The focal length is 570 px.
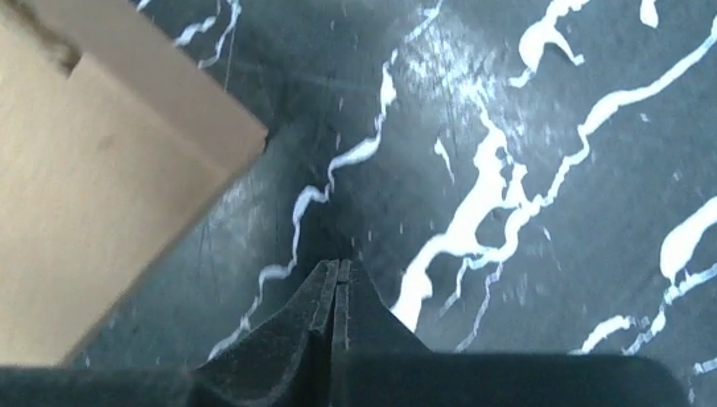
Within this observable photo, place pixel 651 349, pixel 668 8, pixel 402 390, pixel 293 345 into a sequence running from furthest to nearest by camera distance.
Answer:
1. pixel 651 349
2. pixel 668 8
3. pixel 293 345
4. pixel 402 390

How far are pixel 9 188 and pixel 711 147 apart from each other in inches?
6.38

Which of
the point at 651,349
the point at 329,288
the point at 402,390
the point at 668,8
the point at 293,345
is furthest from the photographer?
the point at 651,349

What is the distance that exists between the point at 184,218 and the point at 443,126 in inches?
2.87

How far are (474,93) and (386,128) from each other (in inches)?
0.95

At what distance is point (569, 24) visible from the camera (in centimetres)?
14.1

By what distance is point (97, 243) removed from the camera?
102mm

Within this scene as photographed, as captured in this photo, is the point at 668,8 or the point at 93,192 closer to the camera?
the point at 93,192

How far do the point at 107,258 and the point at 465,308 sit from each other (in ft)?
0.32

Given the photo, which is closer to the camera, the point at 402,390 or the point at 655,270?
the point at 402,390

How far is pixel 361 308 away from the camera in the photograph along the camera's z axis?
10.6 cm

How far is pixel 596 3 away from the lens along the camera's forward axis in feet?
0.46

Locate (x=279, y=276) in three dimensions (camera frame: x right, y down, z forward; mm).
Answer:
(-22, 20, 157)

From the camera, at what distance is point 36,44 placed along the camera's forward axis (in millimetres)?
92

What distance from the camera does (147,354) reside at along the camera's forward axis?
16.3 cm

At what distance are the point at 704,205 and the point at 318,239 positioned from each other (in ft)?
0.35

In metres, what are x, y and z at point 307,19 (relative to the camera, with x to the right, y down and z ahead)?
(-0.012, -0.045, 0.139)

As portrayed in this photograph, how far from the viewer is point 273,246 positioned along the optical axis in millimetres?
155

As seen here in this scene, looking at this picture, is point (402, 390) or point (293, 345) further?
point (293, 345)

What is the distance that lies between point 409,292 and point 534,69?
67 mm

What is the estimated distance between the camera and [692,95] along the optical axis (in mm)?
146

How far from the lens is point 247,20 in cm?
13.9

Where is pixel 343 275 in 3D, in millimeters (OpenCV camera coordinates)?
(-3, 16, 131)
